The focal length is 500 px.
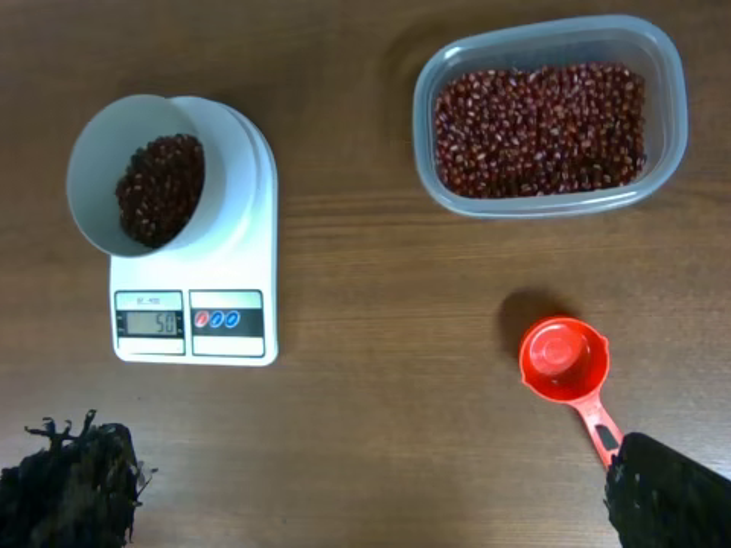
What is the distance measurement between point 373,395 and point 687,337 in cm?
23.2

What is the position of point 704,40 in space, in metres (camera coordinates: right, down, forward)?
(0.245, -0.169, 0.347)

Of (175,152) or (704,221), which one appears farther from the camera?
(175,152)

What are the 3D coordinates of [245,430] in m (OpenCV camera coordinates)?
(-0.100, 0.132, 0.420)

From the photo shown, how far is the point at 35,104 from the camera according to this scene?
502 mm

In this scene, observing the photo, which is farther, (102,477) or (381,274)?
(381,274)

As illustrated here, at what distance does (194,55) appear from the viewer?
1.502 feet

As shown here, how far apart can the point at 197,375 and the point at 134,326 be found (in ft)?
0.224

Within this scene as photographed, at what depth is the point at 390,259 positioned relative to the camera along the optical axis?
0.396m

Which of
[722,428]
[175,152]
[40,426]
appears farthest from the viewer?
[40,426]

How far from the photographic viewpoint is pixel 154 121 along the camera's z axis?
0.389 meters

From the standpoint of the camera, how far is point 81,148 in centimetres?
37.8

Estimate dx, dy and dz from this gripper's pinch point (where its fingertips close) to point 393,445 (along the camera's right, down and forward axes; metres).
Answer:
(0.020, 0.099, 0.292)

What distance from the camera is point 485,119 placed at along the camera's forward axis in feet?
1.103

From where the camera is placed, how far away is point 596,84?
325mm

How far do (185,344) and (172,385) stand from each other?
0.046m

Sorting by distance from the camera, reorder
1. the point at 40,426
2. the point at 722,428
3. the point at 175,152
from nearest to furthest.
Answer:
the point at 722,428
the point at 175,152
the point at 40,426

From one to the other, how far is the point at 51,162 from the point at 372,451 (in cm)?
41.5

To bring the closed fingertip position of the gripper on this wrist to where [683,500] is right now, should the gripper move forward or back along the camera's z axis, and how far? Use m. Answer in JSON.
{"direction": "back", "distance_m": 0.023}

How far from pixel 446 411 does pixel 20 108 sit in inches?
20.14

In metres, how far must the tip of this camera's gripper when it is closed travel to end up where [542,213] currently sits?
0.247

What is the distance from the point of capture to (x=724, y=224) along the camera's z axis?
0.336 meters

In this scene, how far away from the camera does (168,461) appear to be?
1.434 feet

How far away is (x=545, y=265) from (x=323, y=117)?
21.8 cm

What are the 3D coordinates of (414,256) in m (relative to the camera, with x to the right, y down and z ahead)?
(0.040, -0.014, 0.392)

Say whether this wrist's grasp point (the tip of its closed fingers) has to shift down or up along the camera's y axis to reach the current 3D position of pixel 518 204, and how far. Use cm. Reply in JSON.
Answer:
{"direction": "up", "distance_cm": 7.7}

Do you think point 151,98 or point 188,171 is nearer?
point 151,98
